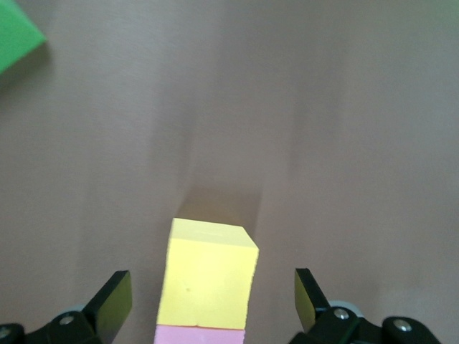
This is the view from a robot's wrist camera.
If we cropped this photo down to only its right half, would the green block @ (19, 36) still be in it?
no

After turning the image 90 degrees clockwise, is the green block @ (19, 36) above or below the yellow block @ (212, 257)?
above

